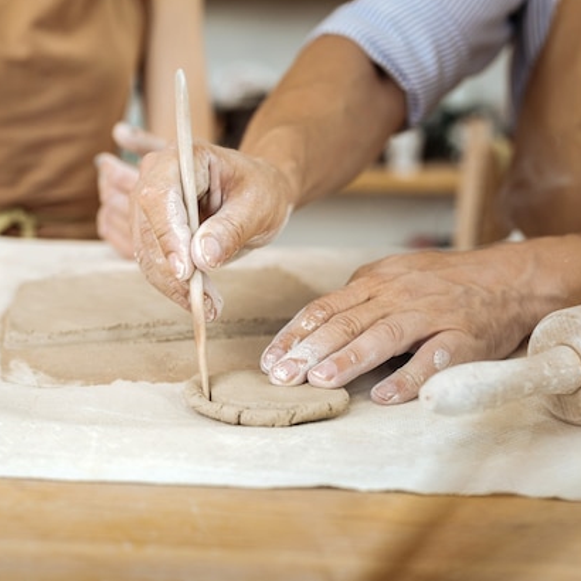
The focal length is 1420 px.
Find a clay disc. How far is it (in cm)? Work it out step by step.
Pixel: (262, 400)
Edges: (184, 396), (347, 405)
Size in the image = √((347 - 184)² + (405 - 396)²) = 163 px
Physical size ≈ 9.4 cm
Depth = focal length · physical size / size in the image = 1420 · 9.4 / 163 = 81.9 cm
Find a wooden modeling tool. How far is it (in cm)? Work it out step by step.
Pixel: (192, 213)
Edges: (180, 71), (206, 397)
Size in the image = √((206 - 180)² + (397 - 71)²) = 327 px
Physical size ≈ 19.3 cm
Depth = focal length · physical size / size in the image = 1420 · 19.3 / 327 = 83.8 cm
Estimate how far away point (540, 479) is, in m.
0.746
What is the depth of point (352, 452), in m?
0.766
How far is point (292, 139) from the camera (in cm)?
107.8
